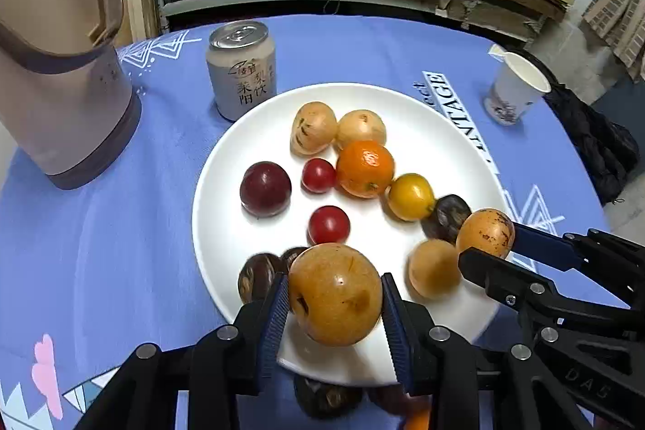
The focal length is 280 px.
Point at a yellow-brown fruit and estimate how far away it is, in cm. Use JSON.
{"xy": [336, 293], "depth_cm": 10.3}
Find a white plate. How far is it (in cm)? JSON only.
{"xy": [422, 140], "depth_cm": 26.7}
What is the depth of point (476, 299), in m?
0.192
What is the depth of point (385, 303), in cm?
10.8
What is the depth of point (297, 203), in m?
0.228
